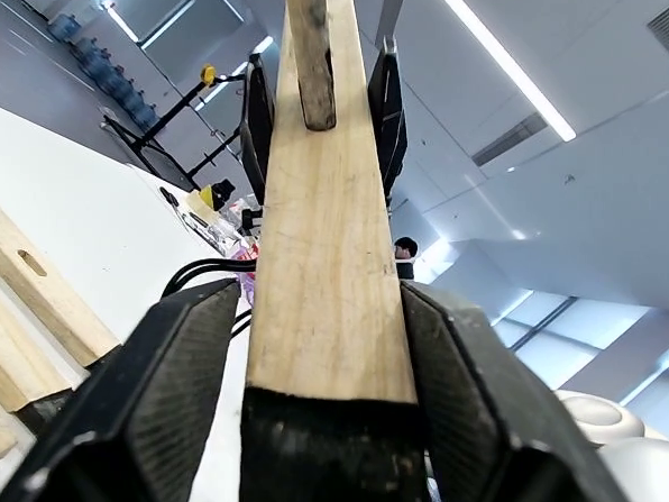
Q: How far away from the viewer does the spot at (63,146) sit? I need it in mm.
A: 610 mm
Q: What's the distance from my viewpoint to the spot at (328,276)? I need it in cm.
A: 9.2 cm
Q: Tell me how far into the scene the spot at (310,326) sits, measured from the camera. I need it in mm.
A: 83 mm
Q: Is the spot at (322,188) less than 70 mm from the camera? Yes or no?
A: no
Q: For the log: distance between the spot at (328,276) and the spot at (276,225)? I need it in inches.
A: 1.0 in
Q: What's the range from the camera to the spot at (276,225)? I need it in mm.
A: 103 mm
